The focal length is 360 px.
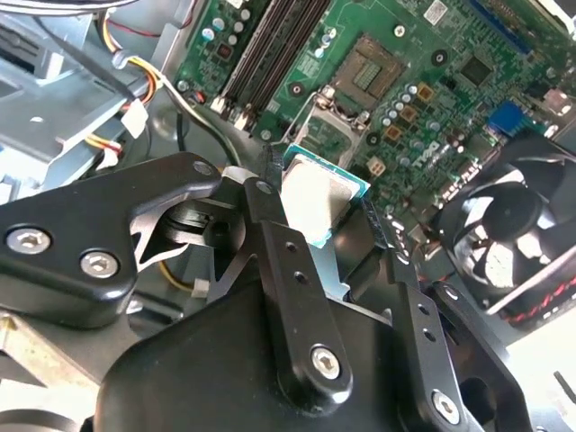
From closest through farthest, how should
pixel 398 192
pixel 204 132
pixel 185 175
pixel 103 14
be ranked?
pixel 185 175 → pixel 103 14 → pixel 204 132 → pixel 398 192

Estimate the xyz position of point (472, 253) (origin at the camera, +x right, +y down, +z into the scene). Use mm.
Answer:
(122, 26, 233)

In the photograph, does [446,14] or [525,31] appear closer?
[525,31]

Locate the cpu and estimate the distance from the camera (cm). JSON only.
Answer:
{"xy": [326, 200], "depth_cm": 15.2}

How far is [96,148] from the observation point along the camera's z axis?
0.781 feet

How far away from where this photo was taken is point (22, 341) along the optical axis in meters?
0.062

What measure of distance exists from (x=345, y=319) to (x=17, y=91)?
0.181 m

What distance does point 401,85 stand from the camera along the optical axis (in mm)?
268

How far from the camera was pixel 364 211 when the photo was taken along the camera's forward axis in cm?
14.7

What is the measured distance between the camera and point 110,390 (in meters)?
0.053

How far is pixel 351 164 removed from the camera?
0.304 metres

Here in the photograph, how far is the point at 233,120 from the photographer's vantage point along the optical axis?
0.874ft

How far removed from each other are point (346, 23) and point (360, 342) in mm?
230

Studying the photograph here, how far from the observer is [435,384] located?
0.074 metres

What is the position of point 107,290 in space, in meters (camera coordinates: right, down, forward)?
(-0.032, 0.014, 0.063)

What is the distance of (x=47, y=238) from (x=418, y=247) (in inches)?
11.76

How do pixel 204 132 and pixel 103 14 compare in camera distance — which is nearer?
pixel 103 14

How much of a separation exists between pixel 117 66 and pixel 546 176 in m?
0.276
